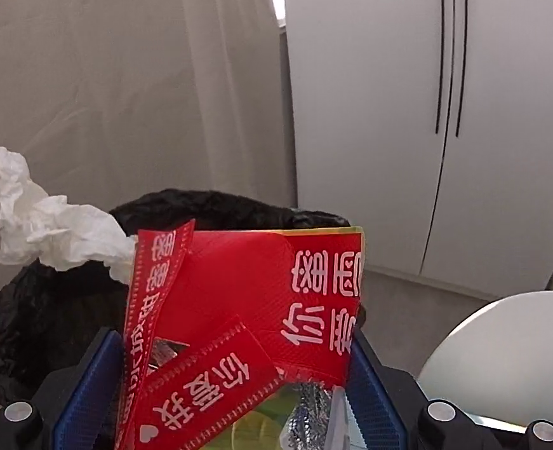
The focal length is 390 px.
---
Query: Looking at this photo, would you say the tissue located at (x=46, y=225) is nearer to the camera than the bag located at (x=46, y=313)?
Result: Yes
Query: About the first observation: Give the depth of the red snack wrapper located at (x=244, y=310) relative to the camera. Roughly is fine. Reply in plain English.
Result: The photo places the red snack wrapper located at (x=244, y=310) at a depth of 11 cm.
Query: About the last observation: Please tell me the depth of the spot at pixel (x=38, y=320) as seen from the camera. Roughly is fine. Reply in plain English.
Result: The depth of the spot at pixel (x=38, y=320) is 26 cm.
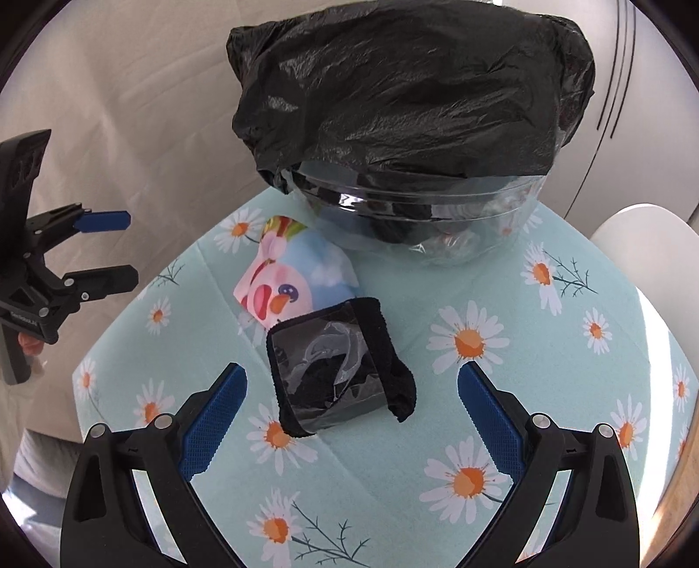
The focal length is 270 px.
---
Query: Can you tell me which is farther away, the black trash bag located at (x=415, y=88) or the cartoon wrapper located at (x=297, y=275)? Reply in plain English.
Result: Of the black trash bag located at (x=415, y=88) and the cartoon wrapper located at (x=297, y=275), the one farther from the camera is the cartoon wrapper.
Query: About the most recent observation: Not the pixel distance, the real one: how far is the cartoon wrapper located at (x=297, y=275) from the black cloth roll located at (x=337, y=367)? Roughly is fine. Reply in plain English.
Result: The straight-line distance between the cartoon wrapper located at (x=297, y=275) and the black cloth roll located at (x=337, y=367) is 8 cm.
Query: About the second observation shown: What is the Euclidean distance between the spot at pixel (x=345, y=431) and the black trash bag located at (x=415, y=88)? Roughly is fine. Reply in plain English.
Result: Going straight from the spot at pixel (x=345, y=431) to the black trash bag located at (x=415, y=88) covers 19 cm.
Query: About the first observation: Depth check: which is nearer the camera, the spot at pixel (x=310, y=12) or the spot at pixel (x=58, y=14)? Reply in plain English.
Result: Of the spot at pixel (x=58, y=14) and the spot at pixel (x=310, y=12), the one nearer the lens is the spot at pixel (x=58, y=14).
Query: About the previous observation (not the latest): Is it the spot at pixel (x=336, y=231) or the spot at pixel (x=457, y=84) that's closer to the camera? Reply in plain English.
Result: Of the spot at pixel (x=336, y=231) and the spot at pixel (x=457, y=84), nearest the camera position is the spot at pixel (x=336, y=231).
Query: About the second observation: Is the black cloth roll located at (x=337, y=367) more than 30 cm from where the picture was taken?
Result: No
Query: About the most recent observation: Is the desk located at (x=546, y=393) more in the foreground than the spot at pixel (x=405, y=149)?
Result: No
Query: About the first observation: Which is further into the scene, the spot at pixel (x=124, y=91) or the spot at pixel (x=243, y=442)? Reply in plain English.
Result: As for the spot at pixel (x=124, y=91) and the spot at pixel (x=243, y=442), the farther away is the spot at pixel (x=124, y=91).
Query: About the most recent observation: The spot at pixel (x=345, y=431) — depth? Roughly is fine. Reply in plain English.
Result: From where the picture was taken, the spot at pixel (x=345, y=431) is about 16 cm away.
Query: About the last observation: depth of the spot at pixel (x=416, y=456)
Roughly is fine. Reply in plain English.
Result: As far as I can tell, the spot at pixel (x=416, y=456) is 14 cm from the camera.
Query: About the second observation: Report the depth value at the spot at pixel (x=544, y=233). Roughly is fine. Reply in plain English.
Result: The spot at pixel (x=544, y=233) lies at roughly 21 cm from the camera.
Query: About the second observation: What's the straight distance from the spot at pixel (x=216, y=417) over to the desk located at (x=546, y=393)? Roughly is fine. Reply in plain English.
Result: The desk located at (x=546, y=393) lies at a distance from the spot at pixel (x=216, y=417) of about 20 cm.
